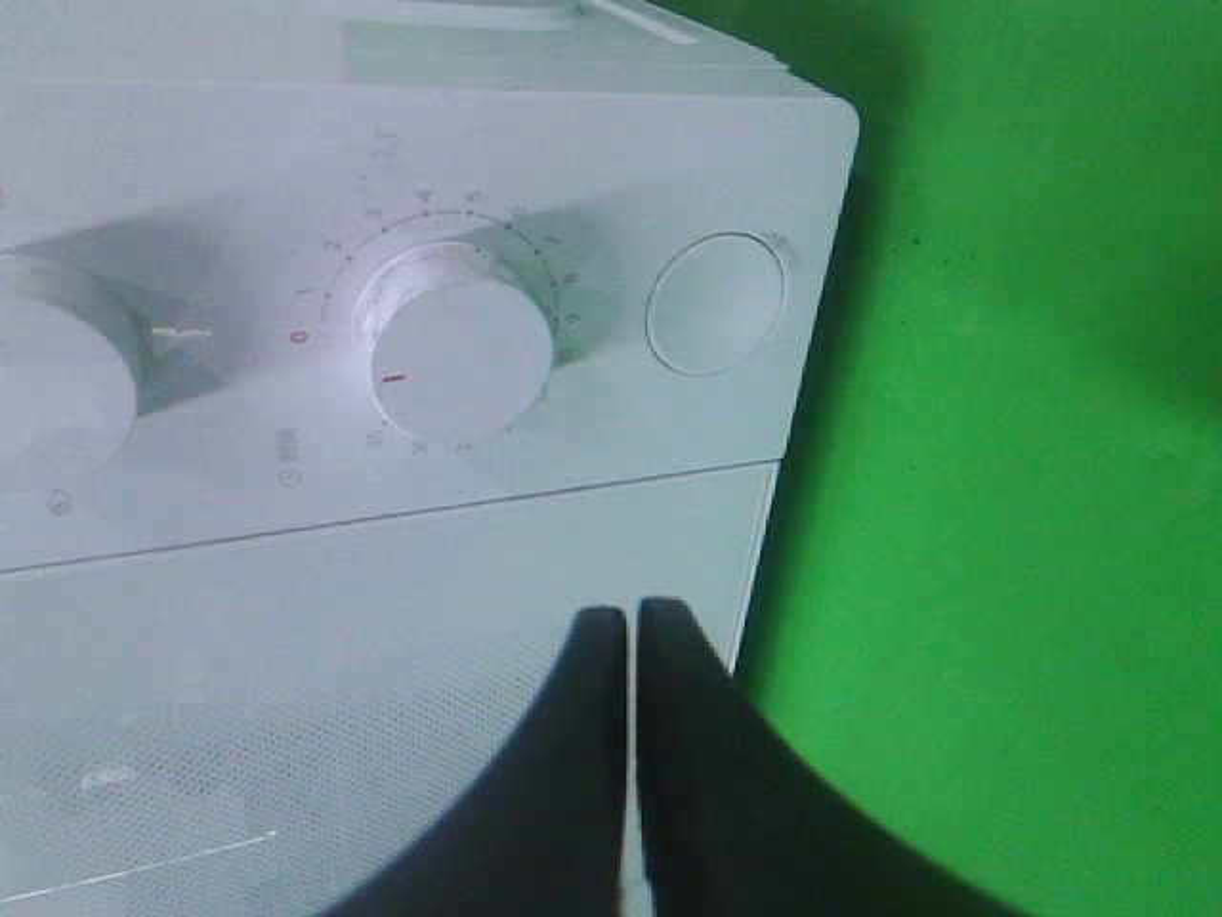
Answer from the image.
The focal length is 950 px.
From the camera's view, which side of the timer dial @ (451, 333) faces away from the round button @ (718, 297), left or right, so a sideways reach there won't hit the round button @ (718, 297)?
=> left
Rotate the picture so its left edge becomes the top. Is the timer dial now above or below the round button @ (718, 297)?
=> above
